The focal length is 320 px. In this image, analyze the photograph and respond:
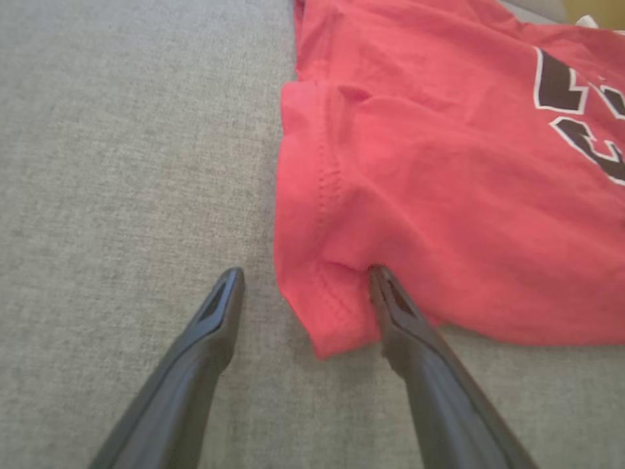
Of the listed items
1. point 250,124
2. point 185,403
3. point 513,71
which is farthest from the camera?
point 513,71

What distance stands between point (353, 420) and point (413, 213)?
0.229 feet

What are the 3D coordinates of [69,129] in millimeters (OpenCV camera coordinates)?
(-87, -38, 111)

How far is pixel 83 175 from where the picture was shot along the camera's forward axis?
10.4 cm

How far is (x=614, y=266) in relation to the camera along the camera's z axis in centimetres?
11.6

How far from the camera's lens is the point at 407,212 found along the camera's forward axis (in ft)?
0.36

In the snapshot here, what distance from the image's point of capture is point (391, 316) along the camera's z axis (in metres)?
0.08

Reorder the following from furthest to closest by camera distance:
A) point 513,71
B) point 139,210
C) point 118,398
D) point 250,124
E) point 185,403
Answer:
point 513,71 > point 250,124 > point 139,210 > point 118,398 > point 185,403

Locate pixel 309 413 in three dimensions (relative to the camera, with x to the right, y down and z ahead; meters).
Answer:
(-0.001, 0.054, 0.094)

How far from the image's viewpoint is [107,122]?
116 millimetres

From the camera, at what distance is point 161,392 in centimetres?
6.0

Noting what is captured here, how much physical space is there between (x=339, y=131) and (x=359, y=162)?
0.01 meters

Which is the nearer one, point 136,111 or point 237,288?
point 237,288

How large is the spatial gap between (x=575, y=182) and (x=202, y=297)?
159 mm

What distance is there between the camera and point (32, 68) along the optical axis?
120mm

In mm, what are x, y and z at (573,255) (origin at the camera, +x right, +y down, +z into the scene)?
(94, 8, 114)

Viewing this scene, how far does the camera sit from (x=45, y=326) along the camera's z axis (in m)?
0.08

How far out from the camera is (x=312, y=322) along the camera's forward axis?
0.09 meters

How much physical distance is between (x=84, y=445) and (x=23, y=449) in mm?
15

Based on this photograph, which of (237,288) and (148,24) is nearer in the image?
(237,288)

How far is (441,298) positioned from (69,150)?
0.14 metres

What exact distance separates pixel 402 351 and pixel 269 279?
0.05 metres

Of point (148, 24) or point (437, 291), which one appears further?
point (148, 24)
